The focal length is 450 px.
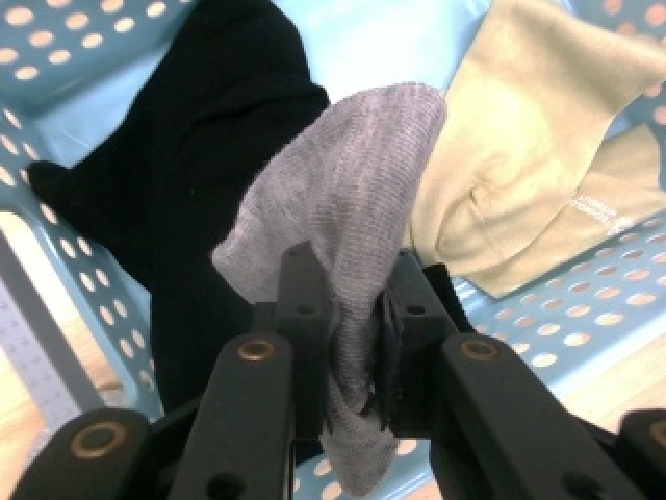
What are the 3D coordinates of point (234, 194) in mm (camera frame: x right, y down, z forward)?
(-45, -25, 200)

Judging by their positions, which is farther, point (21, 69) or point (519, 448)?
point (21, 69)

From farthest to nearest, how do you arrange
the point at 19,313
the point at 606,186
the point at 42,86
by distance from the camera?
the point at 606,186, the point at 42,86, the point at 19,313

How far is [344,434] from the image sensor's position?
0.095 metres

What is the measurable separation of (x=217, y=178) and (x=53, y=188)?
0.213ft

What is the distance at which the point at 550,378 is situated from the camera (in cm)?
15.9

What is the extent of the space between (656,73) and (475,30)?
0.081m

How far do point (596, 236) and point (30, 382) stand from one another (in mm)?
236

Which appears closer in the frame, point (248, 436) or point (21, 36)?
point (248, 436)

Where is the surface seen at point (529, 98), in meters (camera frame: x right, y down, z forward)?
(0.097, -0.075, 0.230)

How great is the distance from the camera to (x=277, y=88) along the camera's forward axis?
193 millimetres

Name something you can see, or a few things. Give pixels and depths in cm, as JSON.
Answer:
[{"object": "black sock", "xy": [190, 188], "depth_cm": 19.4}, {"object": "grey sock", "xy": [348, 209], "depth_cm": 9.4}]

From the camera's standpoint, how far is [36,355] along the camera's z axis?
4.91 inches

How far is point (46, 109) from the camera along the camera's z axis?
0.637ft

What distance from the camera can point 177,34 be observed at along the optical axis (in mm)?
195

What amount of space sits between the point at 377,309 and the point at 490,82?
180 mm

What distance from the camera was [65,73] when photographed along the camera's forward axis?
0.186 meters

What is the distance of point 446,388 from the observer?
7.2 cm
